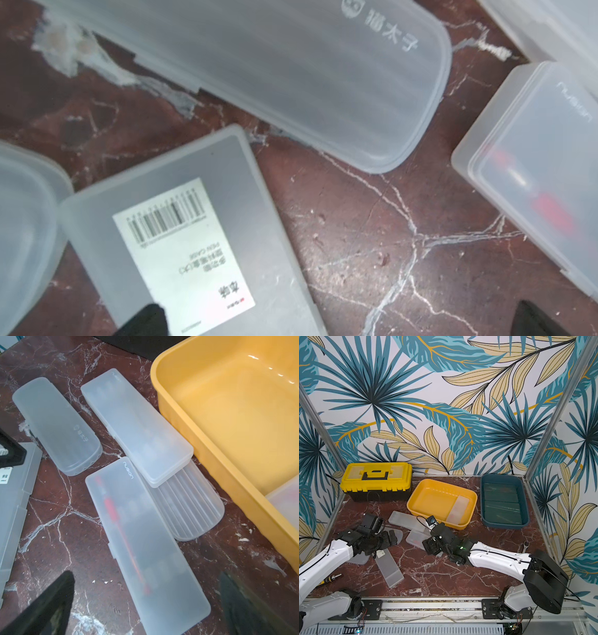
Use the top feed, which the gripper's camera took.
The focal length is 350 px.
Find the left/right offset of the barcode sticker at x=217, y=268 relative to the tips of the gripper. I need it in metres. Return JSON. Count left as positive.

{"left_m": 0.049}

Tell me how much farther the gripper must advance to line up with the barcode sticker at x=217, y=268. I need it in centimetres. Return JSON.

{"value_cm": 4.0}

